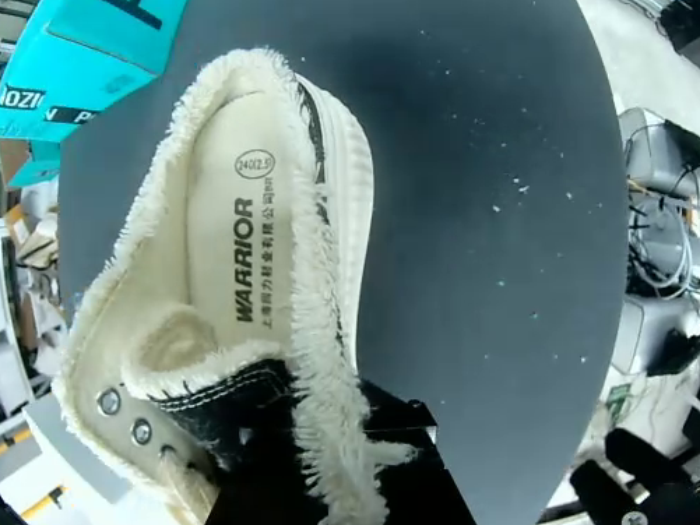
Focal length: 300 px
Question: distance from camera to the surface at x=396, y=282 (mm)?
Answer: 191 mm

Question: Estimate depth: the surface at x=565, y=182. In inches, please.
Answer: 6.2 in

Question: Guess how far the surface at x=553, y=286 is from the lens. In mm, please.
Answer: 168 mm

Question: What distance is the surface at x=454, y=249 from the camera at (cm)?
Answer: 18.1 cm

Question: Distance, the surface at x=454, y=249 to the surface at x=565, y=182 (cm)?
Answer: 9.7 cm

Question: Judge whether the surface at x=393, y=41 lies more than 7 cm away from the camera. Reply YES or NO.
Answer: YES

